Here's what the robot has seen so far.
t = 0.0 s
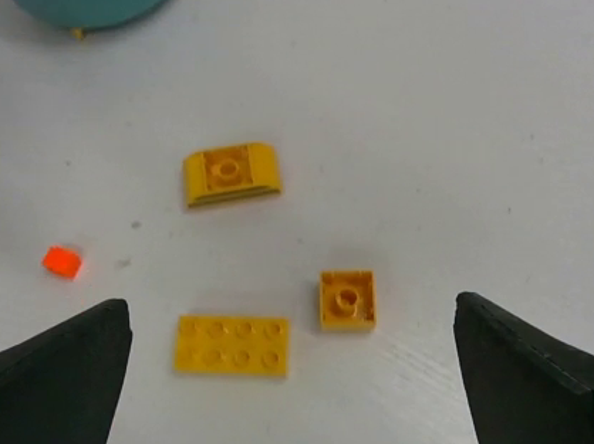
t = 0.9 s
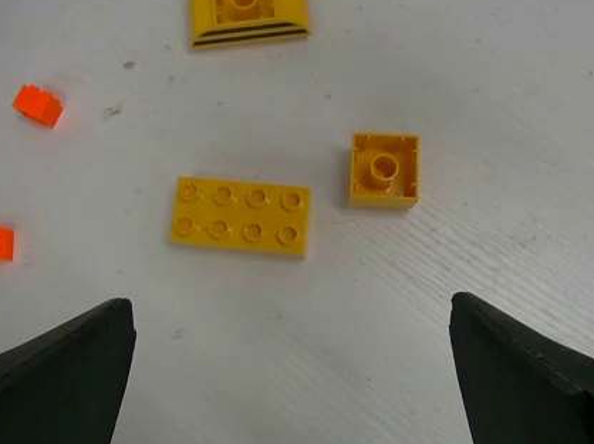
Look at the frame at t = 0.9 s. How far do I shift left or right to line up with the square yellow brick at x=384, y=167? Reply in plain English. I'd say 4.1 centimeters right.
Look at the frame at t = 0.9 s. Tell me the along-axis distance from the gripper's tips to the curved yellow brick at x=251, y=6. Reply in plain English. Approx. 18.5 centimeters.
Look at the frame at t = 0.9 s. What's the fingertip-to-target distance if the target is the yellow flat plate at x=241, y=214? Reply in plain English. I estimate 12.0 centimeters.
